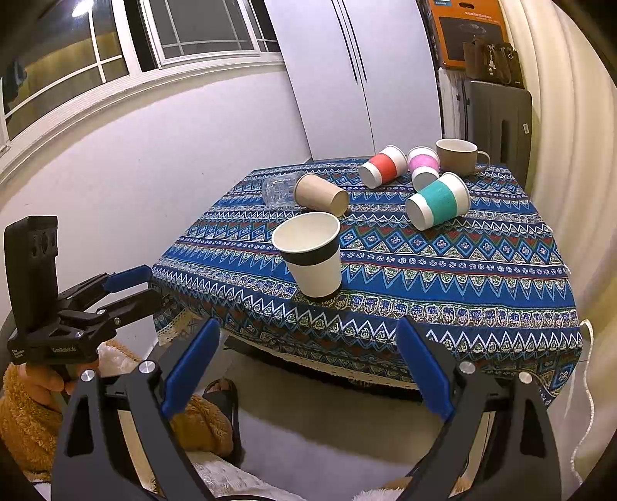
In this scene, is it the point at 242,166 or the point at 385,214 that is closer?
the point at 385,214

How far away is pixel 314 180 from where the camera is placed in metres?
0.413

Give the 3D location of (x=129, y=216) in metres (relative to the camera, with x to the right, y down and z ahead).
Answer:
(-0.602, -0.136, 0.640)

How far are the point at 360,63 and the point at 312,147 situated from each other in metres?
0.764

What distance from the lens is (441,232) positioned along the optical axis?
314 mm

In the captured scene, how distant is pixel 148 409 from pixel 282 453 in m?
0.606

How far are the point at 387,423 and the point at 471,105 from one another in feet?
4.099

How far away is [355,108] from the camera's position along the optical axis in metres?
1.347

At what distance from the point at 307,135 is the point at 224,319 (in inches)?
64.24

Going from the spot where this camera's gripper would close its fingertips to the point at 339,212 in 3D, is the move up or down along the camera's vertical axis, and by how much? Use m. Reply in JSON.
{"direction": "up", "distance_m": 0.114}

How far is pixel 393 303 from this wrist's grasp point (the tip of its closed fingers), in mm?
160

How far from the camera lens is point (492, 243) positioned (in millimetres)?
266

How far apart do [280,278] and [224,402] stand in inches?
18.20

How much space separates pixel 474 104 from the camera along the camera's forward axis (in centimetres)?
68.3

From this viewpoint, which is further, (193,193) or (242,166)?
(242,166)

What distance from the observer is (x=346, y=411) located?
50.5cm

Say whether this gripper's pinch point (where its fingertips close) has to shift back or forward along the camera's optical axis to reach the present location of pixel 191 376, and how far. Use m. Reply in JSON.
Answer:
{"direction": "back", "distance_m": 0.053}

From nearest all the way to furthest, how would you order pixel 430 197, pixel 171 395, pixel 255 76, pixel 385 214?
pixel 171 395, pixel 430 197, pixel 385 214, pixel 255 76

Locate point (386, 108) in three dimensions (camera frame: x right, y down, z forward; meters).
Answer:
(0.532, -0.971, 1.265)

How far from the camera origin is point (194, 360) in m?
0.081

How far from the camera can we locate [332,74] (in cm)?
121.8

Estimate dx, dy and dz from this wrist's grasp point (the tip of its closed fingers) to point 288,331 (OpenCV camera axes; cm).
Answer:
(-2.2, 5.8, 15.8)

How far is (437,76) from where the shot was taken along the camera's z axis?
3.171 ft

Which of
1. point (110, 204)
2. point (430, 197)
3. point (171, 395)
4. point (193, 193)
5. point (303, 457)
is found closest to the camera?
point (171, 395)

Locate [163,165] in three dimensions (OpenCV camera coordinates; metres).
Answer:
(-0.538, -0.345, 0.731)

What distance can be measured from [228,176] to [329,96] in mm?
936

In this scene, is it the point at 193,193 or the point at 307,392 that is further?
the point at 193,193
